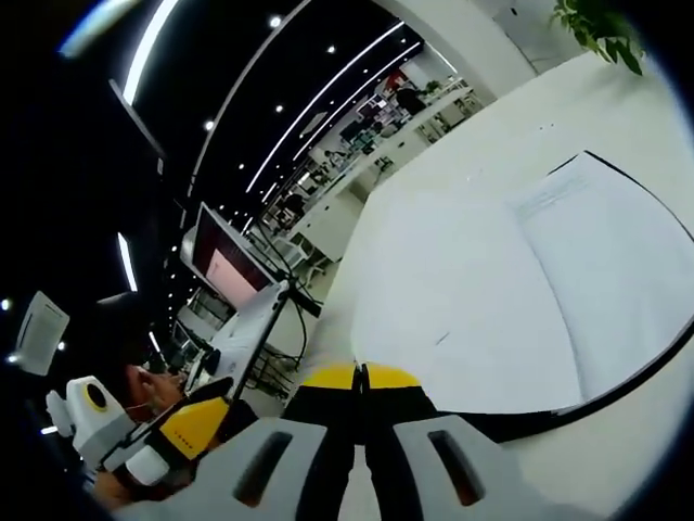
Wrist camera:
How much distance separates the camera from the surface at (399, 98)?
349.1 cm

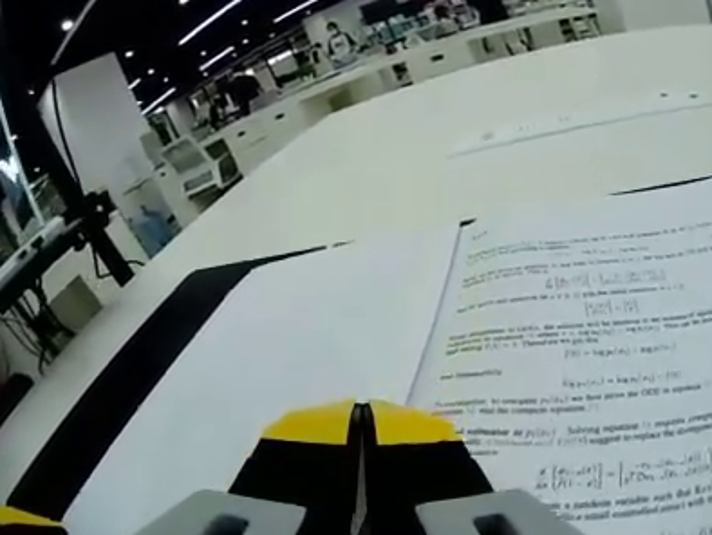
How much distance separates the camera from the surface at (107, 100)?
360.1 cm

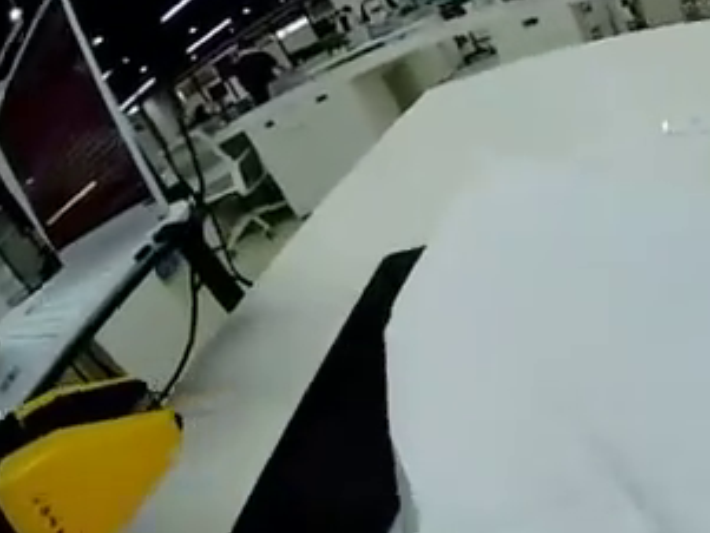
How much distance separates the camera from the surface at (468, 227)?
40.1 cm

